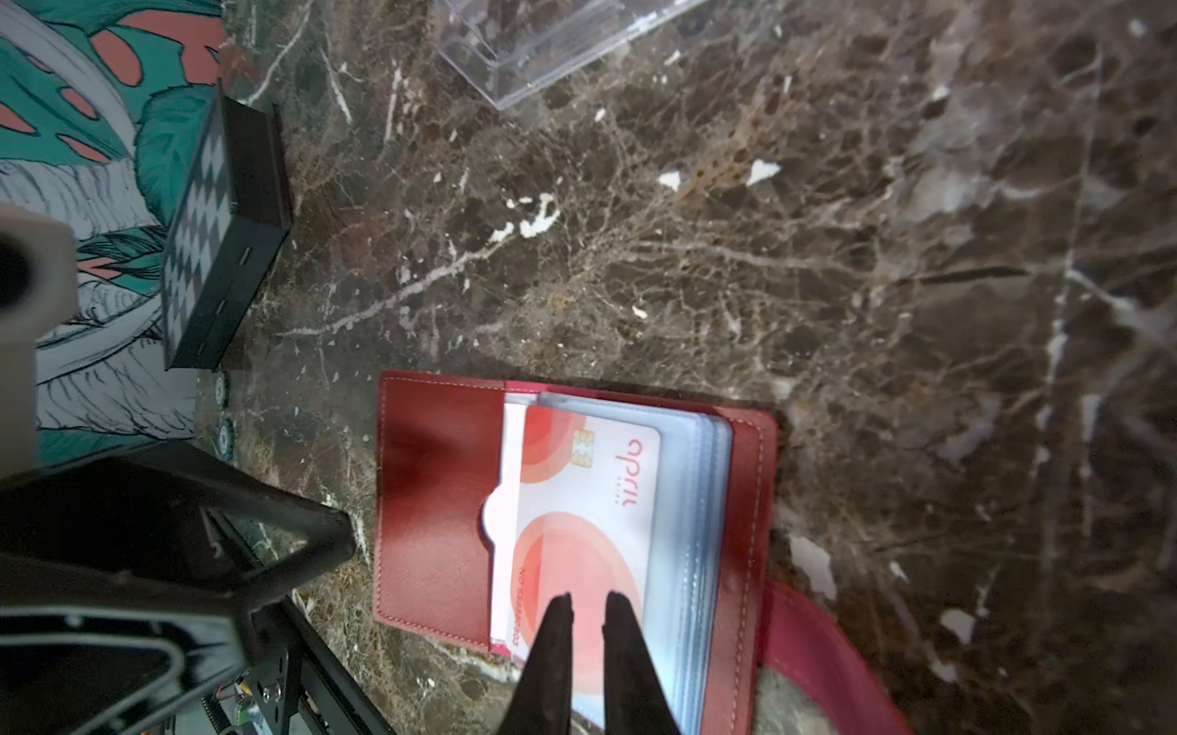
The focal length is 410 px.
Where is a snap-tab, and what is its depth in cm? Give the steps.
Location: (822, 650)
Edges: (806, 695), (851, 644)
Apparent span = √((851 − 806)² + (695 − 644)²) = 68 px
Real span ≈ 1.7 cm
Distance = focal length × real span ÷ apparent span = 410 × 1.7 ÷ 68 = 10.2 cm
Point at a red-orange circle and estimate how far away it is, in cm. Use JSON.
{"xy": [574, 558], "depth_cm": 13.7}
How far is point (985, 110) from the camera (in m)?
0.089
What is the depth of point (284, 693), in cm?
29.0
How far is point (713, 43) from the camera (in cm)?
12.5
